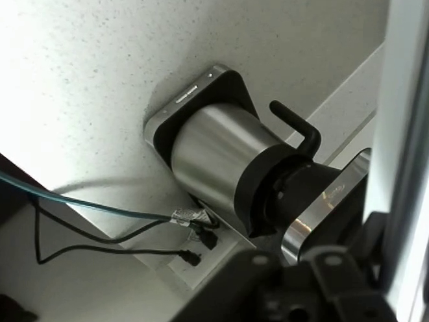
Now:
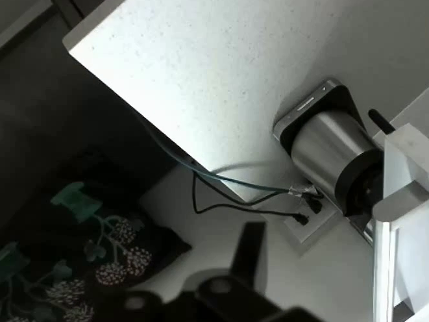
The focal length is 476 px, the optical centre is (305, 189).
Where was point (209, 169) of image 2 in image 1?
[50, 187]
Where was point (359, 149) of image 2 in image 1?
[262, 145]
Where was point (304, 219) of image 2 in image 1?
[195, 258]
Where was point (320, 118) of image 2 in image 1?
[206, 112]
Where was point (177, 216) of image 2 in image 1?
[15, 275]
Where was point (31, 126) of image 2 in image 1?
out of view
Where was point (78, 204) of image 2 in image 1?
out of view
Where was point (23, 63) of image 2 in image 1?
out of view
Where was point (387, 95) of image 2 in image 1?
[286, 96]
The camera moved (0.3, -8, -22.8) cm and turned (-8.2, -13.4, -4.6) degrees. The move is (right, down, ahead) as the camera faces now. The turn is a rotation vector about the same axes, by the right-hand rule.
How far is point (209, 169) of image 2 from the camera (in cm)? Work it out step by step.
Match in image 1: (50, 187)
Lens distortion: small
Without the rotation = (50, 187) rotated by (8.2, 13.4, 4.6) degrees = (181, 107)
Disparity in y = 107 − 169 = -62 px
Pixels from centre = 107 − 189 = -82 px
Depth = (focal length × move down − pixels from centre × move ahead) ÷ disparity = (476 × (-8) − (-82) × (-22.8)) ÷ (-62) = (-3808 − 1869.6) ÷ (-62) = -5677.6 ÷ (-62) = 91.6 cm
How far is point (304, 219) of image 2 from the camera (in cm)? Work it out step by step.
Match in image 1: (195, 258)
Lens distortion: small
Without the rotation = (195, 258) rotated by (8.2, 13.4, 4.6) degrees = (306, 184)
Disparity in y = 184 − 219 = -35 px
Pixels from centre = 184 − 189 = -5 px
Depth = (focal length × move down − pixels from centre × move ahead) ÷ disparity = (476 × (-8) − (-5) × (-22.8)) ÷ (-35) = (-3808 − 114) ÷ (-35) = -3922 ÷ (-35) = 112.1 cm
